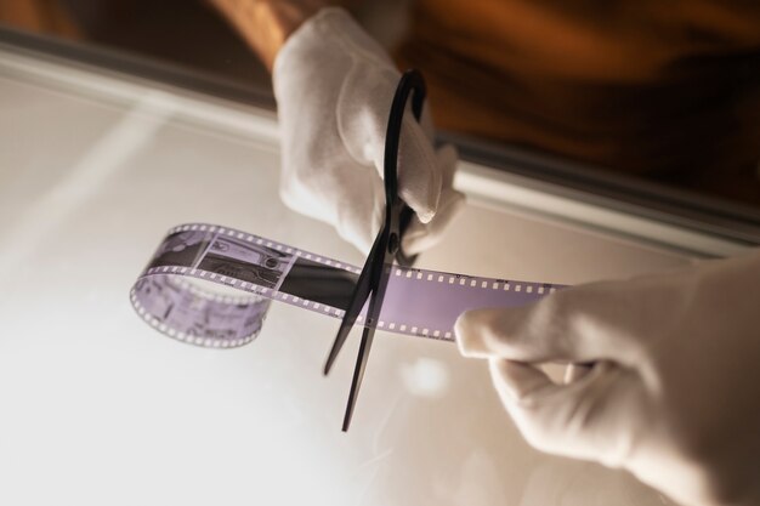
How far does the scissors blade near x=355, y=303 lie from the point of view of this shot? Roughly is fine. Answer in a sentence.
The estimated depth of the scissors blade near x=355, y=303 from the camera is 50 cm.
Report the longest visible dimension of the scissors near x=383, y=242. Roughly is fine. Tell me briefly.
The estimated length of the scissors near x=383, y=242 is 16 cm.
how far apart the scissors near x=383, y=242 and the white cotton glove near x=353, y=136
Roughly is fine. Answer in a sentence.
The 3D distance between the scissors near x=383, y=242 and the white cotton glove near x=353, y=136 comes to 7 cm.
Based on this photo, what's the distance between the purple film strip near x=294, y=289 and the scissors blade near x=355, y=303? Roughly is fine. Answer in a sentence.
Taking depth into account, the purple film strip near x=294, y=289 and the scissors blade near x=355, y=303 are 5 cm apart.
